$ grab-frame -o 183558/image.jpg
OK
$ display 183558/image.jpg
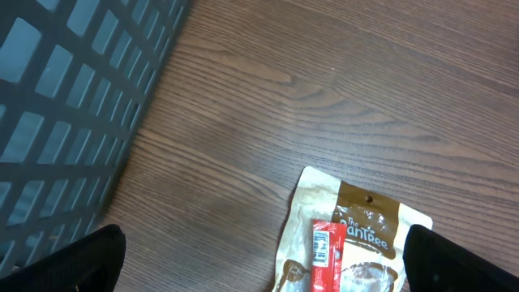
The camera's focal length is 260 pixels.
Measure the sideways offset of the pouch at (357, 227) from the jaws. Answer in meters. right by 0.100 meters
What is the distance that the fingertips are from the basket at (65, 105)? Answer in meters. ~0.138 meters
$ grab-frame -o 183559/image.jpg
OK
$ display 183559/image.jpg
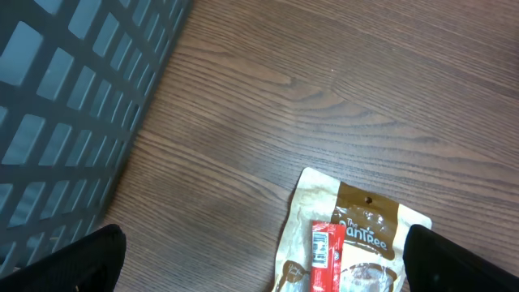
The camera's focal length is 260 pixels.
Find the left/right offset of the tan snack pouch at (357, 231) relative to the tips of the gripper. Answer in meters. right by 0.099 meters
